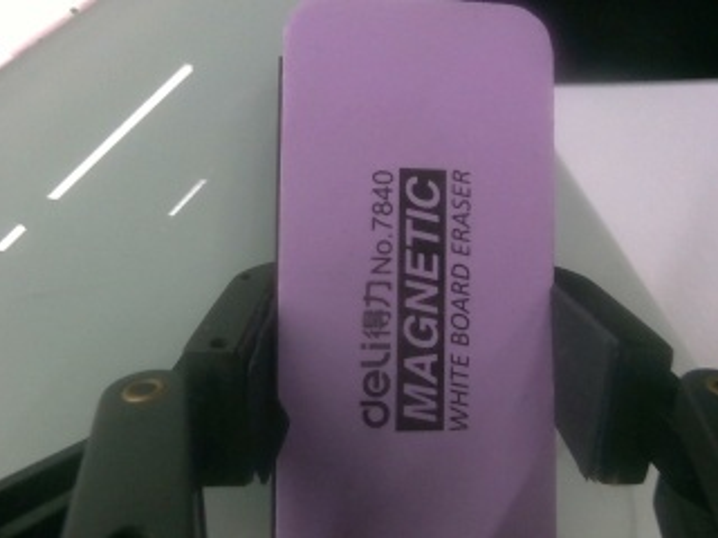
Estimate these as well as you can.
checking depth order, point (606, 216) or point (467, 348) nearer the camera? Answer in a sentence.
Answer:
Point (467, 348) is closer to the camera.
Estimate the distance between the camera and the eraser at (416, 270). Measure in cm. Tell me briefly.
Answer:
Depth: 8.0 cm.
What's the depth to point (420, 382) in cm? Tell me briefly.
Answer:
Around 8.0 cm.
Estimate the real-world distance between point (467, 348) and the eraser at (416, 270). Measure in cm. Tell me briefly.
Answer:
Looks like 1.6 cm.
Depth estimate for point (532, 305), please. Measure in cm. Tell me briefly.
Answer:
Maybe 8.1 cm.
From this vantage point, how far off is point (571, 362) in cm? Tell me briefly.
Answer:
Somewhere near 7.5 cm.
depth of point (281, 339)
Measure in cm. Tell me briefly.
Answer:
About 7.9 cm from the camera.
